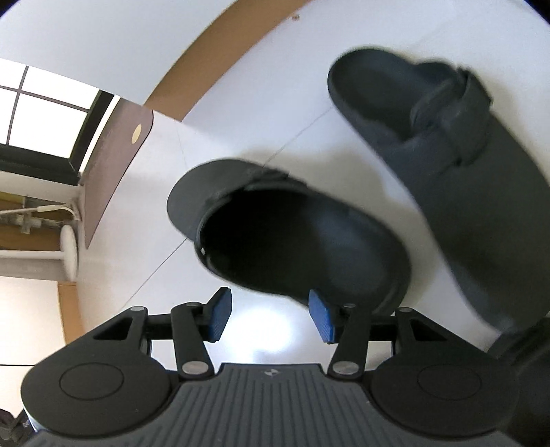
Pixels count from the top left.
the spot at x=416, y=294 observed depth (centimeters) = 17.1
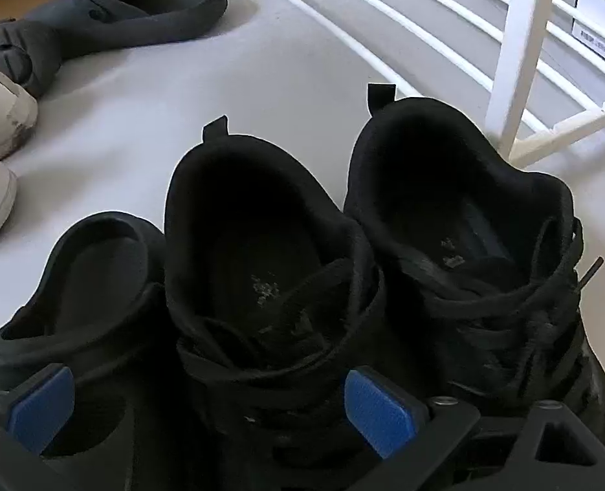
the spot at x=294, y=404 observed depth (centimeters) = 16.6
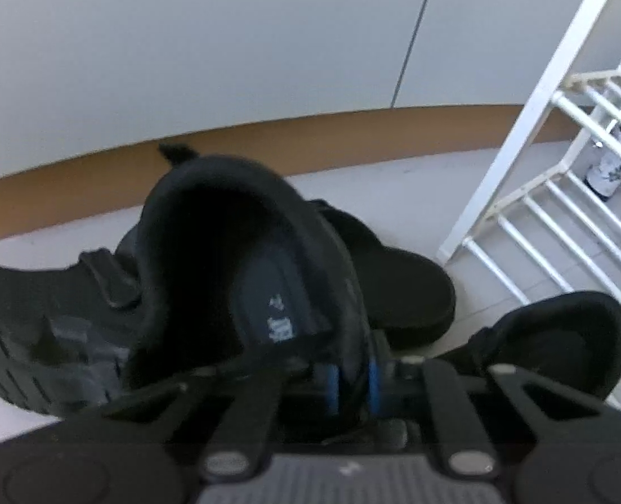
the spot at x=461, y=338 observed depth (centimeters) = 33.2
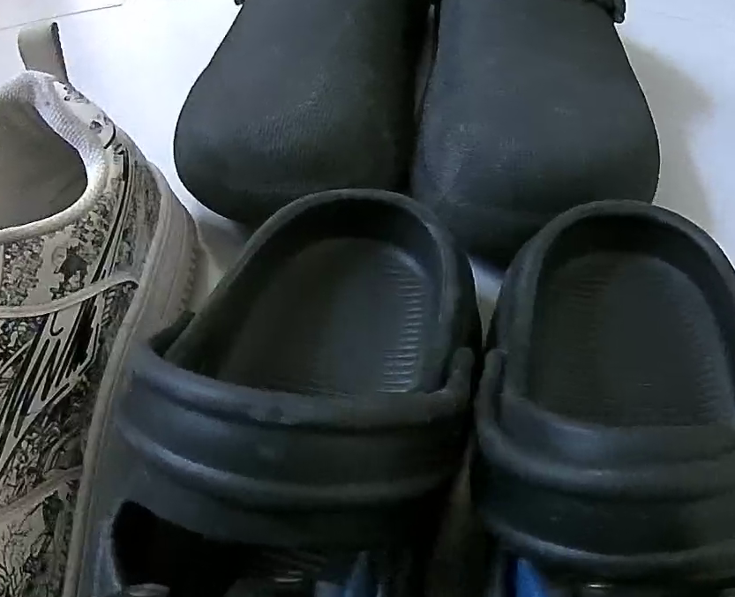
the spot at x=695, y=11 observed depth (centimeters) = 38.5
